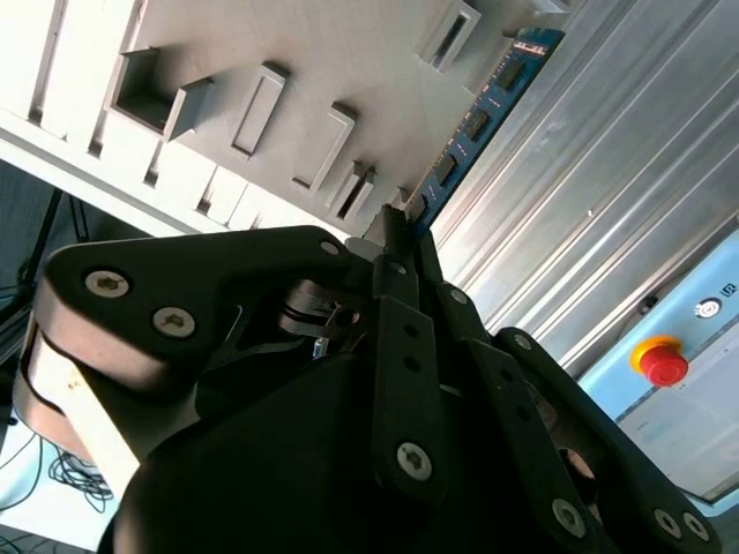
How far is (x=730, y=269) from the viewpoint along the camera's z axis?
0.997 ft

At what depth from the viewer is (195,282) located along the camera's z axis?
0.09 metres

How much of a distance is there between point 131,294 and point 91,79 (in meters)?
0.28

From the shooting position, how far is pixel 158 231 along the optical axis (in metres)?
0.34

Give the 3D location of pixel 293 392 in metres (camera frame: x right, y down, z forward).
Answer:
(-0.012, 0.020, 0.076)

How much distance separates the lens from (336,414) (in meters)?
0.08

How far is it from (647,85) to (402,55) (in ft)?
0.50

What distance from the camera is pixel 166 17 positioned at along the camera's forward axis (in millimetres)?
263

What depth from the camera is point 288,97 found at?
0.28m

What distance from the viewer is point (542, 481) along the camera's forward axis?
7.4cm

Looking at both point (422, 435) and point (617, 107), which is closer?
point (422, 435)

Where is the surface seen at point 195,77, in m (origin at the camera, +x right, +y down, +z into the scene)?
(-0.106, -0.120, 0.279)

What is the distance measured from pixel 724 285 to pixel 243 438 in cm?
35.9

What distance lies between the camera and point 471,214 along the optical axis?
32.5 cm

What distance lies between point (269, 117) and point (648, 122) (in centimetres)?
24.2

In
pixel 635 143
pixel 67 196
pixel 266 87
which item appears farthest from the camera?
pixel 67 196

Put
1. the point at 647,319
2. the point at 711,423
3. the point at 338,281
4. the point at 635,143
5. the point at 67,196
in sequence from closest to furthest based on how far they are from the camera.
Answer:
1. the point at 338,281
2. the point at 635,143
3. the point at 647,319
4. the point at 711,423
5. the point at 67,196

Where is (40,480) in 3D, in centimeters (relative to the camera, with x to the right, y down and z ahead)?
(-114.2, 72.5, 157.9)

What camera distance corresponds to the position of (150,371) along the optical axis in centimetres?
7.0

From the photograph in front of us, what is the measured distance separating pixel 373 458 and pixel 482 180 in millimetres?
274

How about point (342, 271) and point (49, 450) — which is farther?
point (49, 450)

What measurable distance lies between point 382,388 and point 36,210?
57.40 inches

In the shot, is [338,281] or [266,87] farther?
[266,87]
